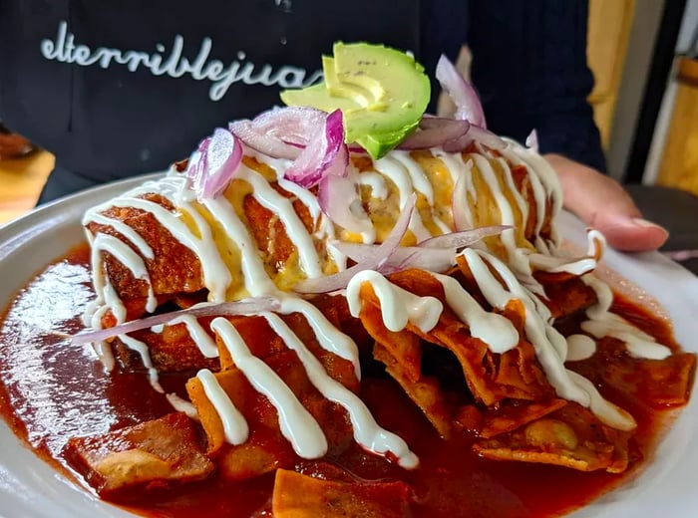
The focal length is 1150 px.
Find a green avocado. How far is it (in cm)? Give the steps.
Pixel: (369, 94)
Endpoints: (283, 92), (425, 108)
Span in pixels = √((425 − 283)² + (108 − 92)²) = 143 px
Real span ≈ 5.3 cm
Depth = focal length × real span ÷ span in pixels = 1150 × 5.3 ÷ 143 = 42.6 cm
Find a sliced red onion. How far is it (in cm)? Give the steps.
Pixel: (174, 315)
Endpoints: (72, 339), (277, 301)
Span in pixels = √((277 − 72)² + (339 − 301)²) = 208 px
Real span ≈ 7.1 cm
Depth = focal length × real span ÷ span in pixels = 1150 × 7.1 ÷ 208 = 39.3 cm
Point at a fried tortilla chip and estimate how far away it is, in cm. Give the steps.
Pixel: (266, 418)
Endpoints: (202, 422), (346, 412)
Span in pixels = √((346 − 202)² + (422 − 412)²) = 144 px
Real span ≈ 4.6 cm
Depth = focal length × real span ÷ span in pixels = 1150 × 4.6 ÷ 144 = 36.7 cm
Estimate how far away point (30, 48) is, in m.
0.545
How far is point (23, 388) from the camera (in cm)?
38.8
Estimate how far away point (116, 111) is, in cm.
55.8
